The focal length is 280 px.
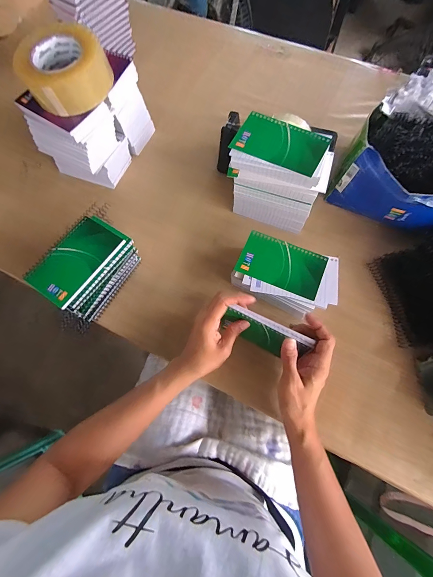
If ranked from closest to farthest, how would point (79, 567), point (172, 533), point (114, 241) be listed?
point (79, 567), point (172, 533), point (114, 241)

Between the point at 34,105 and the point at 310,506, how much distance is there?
0.732 m

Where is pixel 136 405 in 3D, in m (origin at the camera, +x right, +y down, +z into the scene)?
(-0.108, 0.157, 0.372)

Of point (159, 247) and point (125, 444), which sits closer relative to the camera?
point (125, 444)

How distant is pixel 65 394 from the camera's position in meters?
1.429

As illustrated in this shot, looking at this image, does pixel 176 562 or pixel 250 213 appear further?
pixel 250 213

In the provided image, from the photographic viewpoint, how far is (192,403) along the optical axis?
58.5 centimetres

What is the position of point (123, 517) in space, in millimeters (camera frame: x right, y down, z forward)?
(-73, 181, 219)

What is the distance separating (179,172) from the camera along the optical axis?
0.595 m

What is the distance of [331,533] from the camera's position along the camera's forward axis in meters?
0.305

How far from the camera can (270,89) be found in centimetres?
67.5

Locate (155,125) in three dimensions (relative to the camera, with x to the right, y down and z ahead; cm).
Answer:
(-13.9, -37.2, 63.2)

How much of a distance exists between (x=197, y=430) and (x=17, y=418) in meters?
1.255

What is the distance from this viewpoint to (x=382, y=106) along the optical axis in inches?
17.36

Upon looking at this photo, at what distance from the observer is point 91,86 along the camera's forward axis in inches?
17.16

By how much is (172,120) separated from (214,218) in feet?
0.960

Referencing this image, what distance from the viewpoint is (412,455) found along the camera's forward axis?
38.1 centimetres

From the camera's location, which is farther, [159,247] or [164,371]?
[159,247]

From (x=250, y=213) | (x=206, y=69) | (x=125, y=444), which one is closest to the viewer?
(x=125, y=444)

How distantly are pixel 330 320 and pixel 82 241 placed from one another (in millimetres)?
414

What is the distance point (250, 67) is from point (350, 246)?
534mm

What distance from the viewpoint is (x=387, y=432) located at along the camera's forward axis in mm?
399

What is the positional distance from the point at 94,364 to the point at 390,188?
60.91 inches
